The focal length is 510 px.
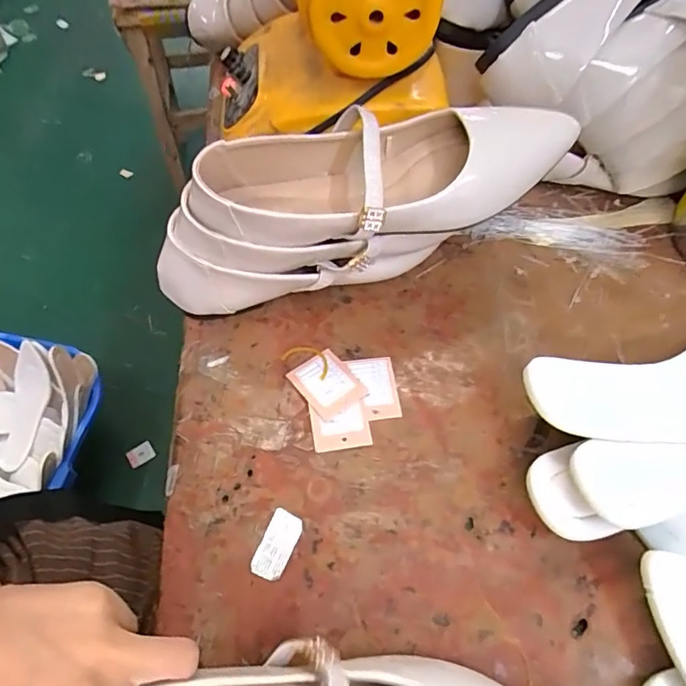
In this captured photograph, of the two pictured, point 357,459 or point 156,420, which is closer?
point 357,459

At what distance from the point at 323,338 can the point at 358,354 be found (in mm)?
29

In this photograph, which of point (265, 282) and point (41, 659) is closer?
point (41, 659)

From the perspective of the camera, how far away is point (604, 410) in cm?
32.5

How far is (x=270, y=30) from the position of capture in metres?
0.496

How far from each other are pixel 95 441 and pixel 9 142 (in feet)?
4.172

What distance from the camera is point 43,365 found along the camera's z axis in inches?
38.87

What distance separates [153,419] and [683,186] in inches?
39.06

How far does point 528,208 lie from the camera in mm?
448

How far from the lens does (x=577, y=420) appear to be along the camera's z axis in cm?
31.7

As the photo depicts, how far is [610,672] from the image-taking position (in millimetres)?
281

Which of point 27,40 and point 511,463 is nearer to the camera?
point 511,463

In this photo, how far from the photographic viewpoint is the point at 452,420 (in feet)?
1.174

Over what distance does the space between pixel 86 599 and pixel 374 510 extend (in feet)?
0.550

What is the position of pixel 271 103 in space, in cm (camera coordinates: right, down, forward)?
(-6.1, -20.2, 43.5)

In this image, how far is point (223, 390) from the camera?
37.2 cm

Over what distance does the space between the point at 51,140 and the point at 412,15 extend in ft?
5.767

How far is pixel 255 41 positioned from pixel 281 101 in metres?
0.120

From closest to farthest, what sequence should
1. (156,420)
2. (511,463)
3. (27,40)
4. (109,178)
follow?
1. (511,463)
2. (156,420)
3. (109,178)
4. (27,40)

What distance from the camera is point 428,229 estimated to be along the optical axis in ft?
1.142

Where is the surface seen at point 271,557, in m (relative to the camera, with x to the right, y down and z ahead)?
(-0.043, 0.130, 0.313)

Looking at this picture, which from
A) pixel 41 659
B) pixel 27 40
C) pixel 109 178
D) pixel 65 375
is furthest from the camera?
pixel 27 40

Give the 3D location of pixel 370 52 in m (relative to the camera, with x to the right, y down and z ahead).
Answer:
(0.021, -0.220, 0.389)
